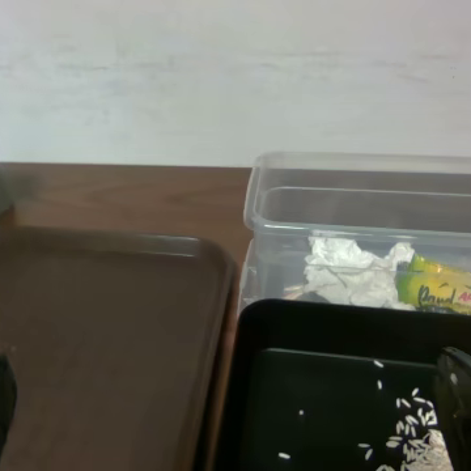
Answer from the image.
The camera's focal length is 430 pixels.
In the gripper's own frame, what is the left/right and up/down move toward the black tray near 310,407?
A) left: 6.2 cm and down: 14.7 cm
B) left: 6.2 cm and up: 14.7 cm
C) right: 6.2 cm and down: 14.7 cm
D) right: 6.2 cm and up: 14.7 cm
C
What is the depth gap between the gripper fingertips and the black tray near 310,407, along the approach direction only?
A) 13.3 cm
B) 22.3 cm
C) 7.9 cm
A
